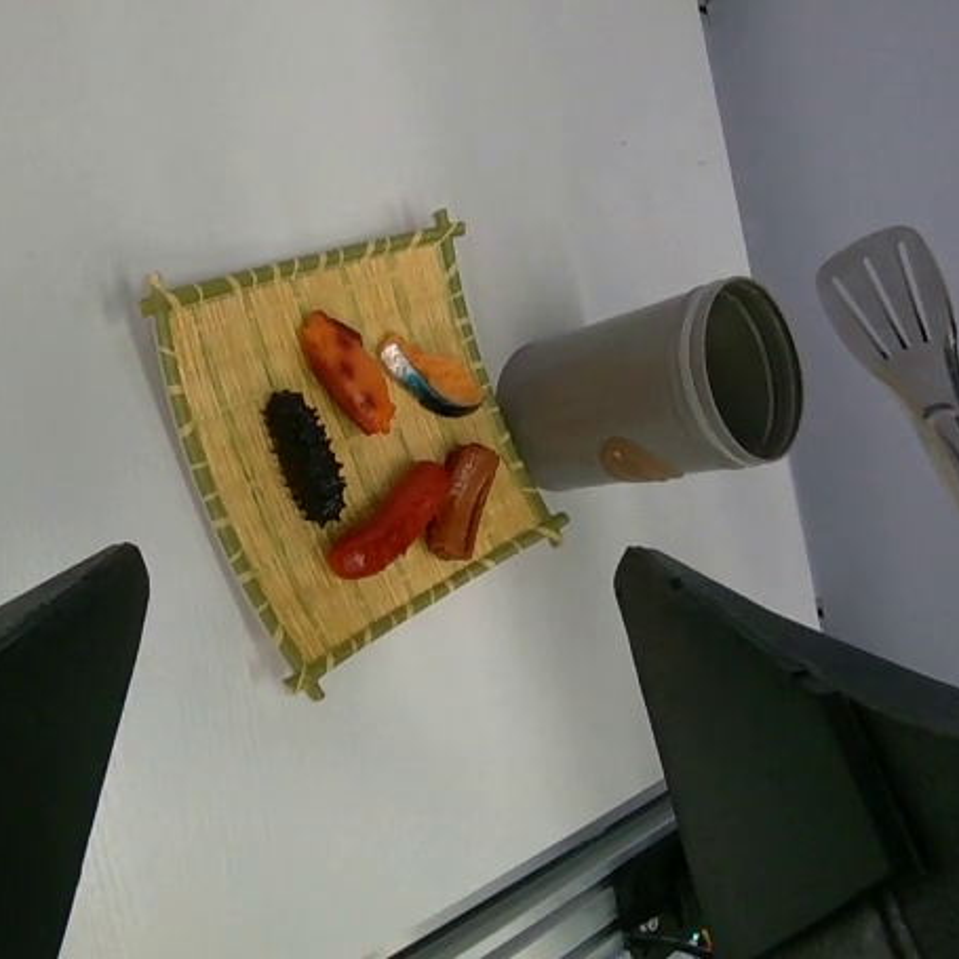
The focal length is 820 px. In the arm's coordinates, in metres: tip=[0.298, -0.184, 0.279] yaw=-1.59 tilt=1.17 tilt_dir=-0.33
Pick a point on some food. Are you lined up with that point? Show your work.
Food: pixel (344, 367)
Spot straight below the gripper: (32, 597)
Error right in the image ≈ 0.144 m
Error up in the image ≈ 0.128 m
Image right, in the arm's axes = (cos(yaw), sin(yaw)) = (cos(-1.59), sin(-1.59)) = (-0.019, -1.000)
Image up, in the arm's axes = (-sin(yaw), cos(yaw)) = (1.000, -0.019)
Move = error right × image right + error up × image up = 0.144 × (-0.019, -1.000) + 0.128 × (1.000, -0.019) = (0.125, -0.146) m
New position = tip + move = (0.298, -0.184) + (0.125, -0.146) = (0.423, -0.330) m
Length of the move = √(0.125² + (-0.146)²) = 0.192 m
Lined up (within 0.02 m)? 0.192 ≥ 0.02, so no
